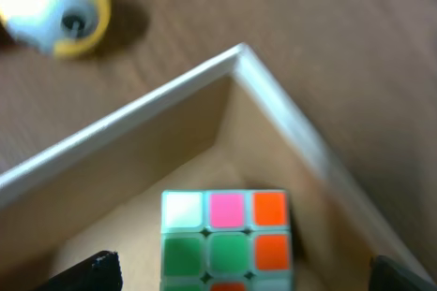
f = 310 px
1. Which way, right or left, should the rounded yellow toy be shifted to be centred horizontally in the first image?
right
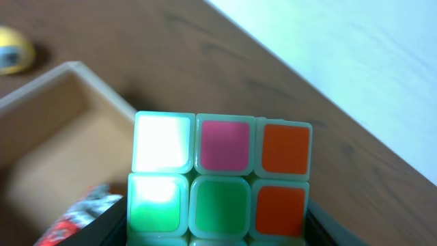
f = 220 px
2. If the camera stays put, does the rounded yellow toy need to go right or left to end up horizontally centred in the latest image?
right
